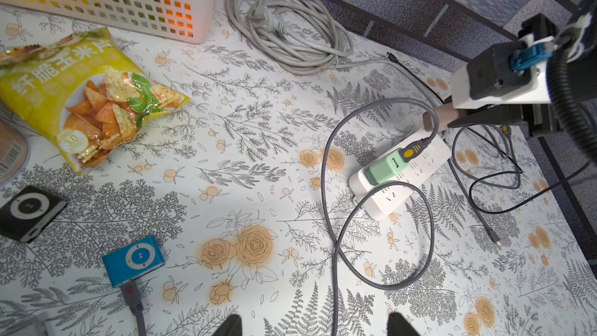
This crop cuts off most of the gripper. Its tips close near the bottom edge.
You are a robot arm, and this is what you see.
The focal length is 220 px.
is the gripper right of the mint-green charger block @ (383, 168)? No.
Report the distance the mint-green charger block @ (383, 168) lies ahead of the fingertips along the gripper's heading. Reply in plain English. The fingertips would draw level with the mint-green charger block @ (383, 168) after a forward move of 209 millimetres.
